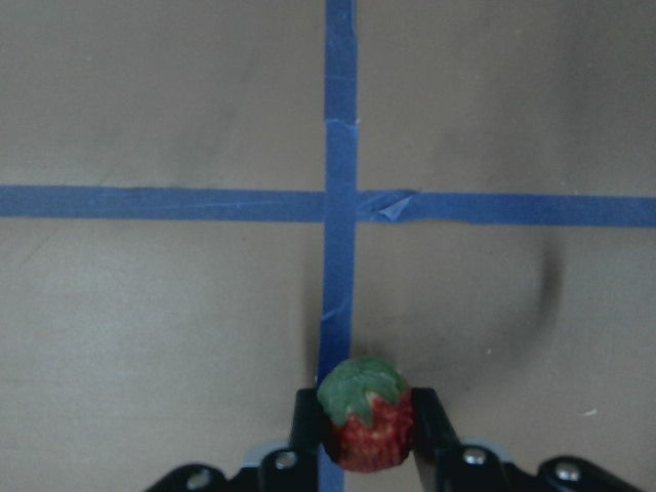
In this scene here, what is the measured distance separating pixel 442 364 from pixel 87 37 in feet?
0.497

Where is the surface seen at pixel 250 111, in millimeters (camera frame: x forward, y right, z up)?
(146, -24, 42)

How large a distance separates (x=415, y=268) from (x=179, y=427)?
0.312 ft

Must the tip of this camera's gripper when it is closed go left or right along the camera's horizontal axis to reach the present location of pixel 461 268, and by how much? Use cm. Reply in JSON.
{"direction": "right", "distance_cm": 3.1}

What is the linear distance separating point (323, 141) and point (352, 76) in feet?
0.071

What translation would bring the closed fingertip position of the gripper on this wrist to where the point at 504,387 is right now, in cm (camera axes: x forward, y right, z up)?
(0.2, 4.8, 1.0)

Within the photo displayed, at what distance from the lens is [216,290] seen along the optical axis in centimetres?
15.4

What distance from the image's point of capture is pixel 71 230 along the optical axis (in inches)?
5.89

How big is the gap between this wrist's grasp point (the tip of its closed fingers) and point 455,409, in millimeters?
31

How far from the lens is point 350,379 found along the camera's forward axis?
0.141 meters

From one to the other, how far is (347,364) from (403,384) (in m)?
0.018

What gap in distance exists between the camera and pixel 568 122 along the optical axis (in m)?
0.150

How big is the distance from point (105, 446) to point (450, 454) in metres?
0.115

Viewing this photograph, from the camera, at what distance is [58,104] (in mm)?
144

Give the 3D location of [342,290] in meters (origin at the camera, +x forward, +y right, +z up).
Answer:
(0.155, 0.004, -0.014)

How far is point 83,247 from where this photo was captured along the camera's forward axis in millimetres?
150

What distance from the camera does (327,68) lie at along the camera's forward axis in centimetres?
14.6

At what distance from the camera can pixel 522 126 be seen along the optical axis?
0.493ft

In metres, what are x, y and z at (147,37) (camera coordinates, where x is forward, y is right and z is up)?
(0.142, -0.055, 0.063)

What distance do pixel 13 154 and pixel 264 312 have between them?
9.1cm

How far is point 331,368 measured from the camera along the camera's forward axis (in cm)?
15.9
